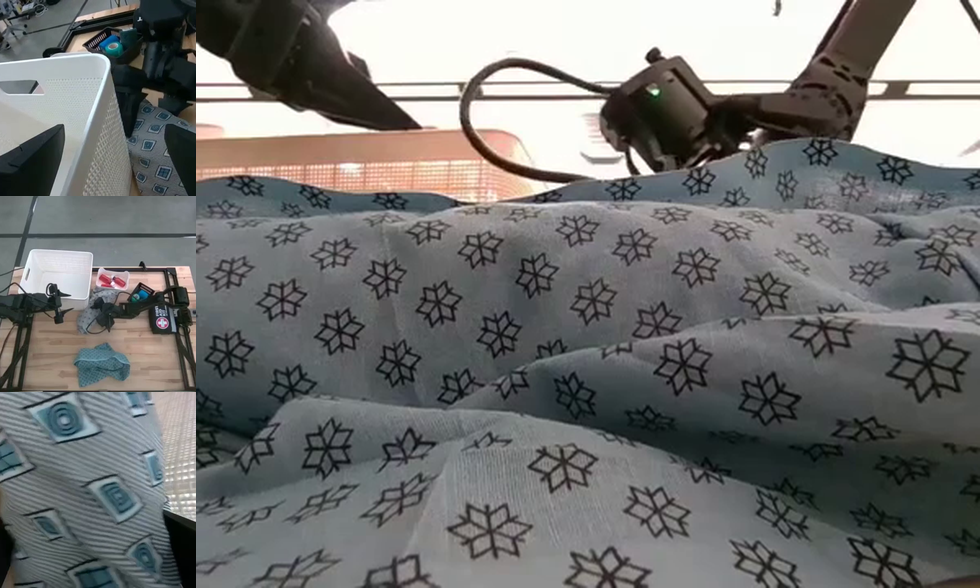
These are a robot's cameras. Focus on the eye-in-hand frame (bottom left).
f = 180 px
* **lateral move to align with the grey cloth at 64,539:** Left by 0.014 meters.
